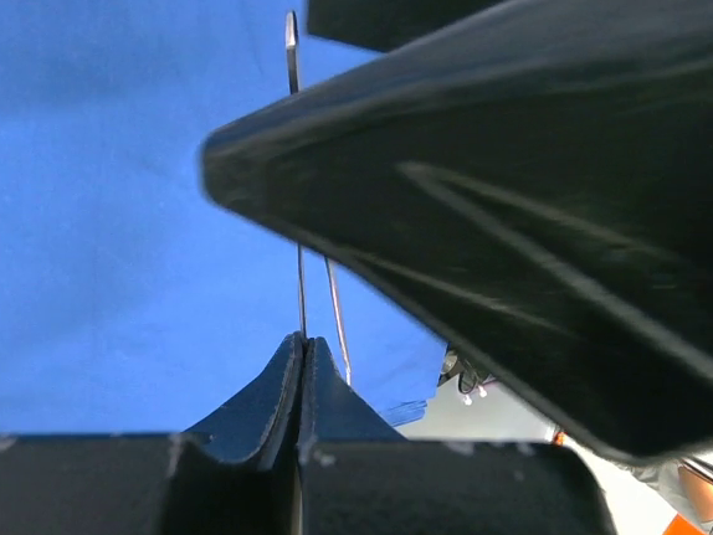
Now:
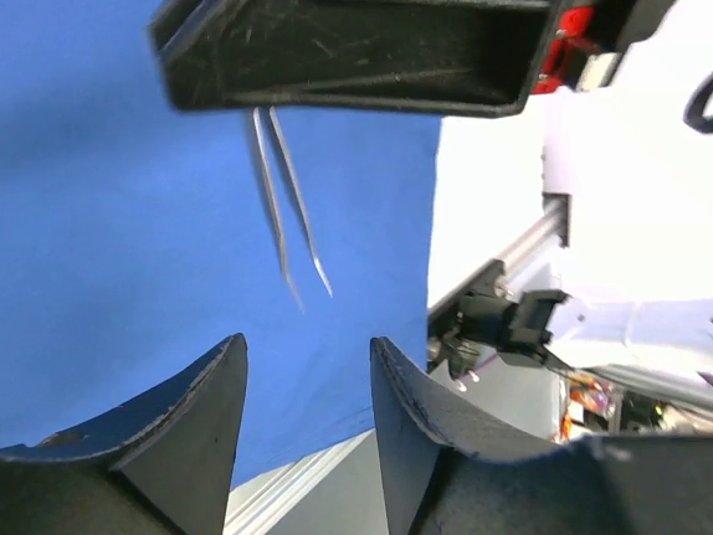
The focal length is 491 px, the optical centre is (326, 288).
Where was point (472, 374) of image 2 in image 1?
[481, 388]
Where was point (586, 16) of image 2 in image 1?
moved
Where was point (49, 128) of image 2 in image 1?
[84, 91]
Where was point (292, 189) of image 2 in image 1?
hidden
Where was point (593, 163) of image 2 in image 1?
hidden
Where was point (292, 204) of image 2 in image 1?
hidden
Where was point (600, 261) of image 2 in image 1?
hidden
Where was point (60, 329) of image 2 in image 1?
[66, 311]
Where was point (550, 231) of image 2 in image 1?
hidden
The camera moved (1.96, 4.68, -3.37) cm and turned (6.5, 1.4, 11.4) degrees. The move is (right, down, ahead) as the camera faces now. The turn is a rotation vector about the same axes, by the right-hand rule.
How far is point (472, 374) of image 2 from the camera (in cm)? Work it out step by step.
In image 1: (481, 388)
Lens distortion: small
Without the rotation = (481, 388) rotated by (-6.5, -1.4, -11.4) degrees = (494, 414)
Disparity in y = 414 - 374 = 40 px
Pixels from centre = 414 - 288 = 126 px
Depth = (focal length * move down - pixels from centre * move ahead) / disparity = (491 * 4.68 - 126 * (-3.37)) / 40 = (2297.88 - (-424.62)) / 40 = 2722.5 / 40 = 68.1 cm
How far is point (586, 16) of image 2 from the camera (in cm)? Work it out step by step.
In image 1: it moved, so can't triangulate
Estimated depth ~ 10.7 cm
